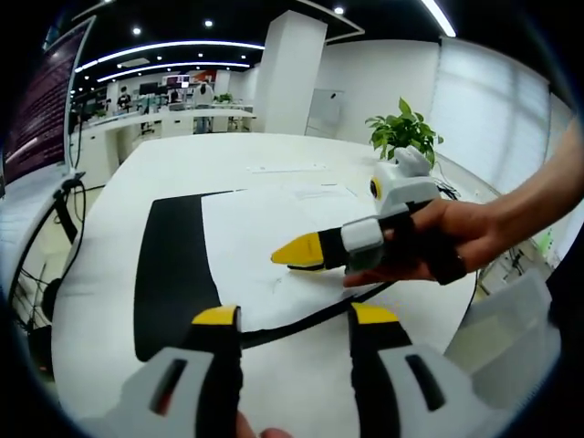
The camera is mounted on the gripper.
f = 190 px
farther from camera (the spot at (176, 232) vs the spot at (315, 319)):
the spot at (176, 232)
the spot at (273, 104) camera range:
245 centimetres
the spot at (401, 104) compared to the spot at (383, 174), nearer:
the spot at (383, 174)
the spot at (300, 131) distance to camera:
300 centimetres
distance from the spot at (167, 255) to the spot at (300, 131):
318 centimetres
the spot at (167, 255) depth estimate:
23 centimetres
